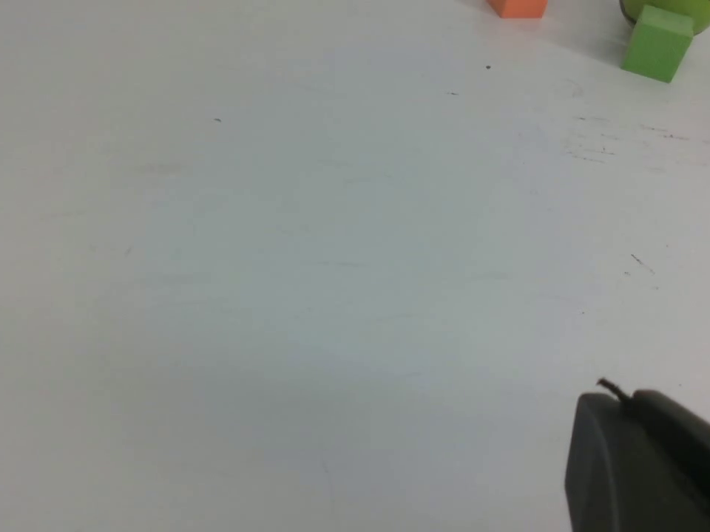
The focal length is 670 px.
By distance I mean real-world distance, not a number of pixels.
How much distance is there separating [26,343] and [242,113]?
0.579 ft

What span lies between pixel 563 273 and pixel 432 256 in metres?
0.062

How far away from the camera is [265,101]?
380mm

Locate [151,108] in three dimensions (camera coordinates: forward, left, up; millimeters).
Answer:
(363, 109, 85)

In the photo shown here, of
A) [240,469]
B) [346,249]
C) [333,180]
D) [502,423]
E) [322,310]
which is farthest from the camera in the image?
[333,180]

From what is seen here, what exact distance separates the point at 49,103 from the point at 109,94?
3.0 centimetres

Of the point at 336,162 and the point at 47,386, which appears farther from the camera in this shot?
the point at 336,162

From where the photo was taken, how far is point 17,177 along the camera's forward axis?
0.310 metres

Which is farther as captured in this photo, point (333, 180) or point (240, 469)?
point (333, 180)

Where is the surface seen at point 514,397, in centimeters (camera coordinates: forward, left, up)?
(25.3, -6.1, -5.0)

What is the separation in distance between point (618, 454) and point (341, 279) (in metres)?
0.202

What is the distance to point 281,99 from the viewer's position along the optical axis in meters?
0.385

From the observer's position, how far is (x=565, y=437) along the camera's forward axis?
0.795ft

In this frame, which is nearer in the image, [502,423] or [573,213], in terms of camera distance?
[502,423]

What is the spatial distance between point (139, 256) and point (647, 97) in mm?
343

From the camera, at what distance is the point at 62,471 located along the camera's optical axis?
212 mm

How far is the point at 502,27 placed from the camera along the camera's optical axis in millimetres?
490

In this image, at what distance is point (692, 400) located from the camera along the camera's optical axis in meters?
0.263

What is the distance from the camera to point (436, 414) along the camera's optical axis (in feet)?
0.799

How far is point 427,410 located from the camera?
244mm

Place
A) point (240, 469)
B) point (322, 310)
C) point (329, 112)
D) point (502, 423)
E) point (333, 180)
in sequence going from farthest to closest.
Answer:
1. point (329, 112)
2. point (333, 180)
3. point (322, 310)
4. point (502, 423)
5. point (240, 469)

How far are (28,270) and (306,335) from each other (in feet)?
0.378

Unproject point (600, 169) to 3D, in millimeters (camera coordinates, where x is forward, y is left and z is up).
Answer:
(374, -137, 54)
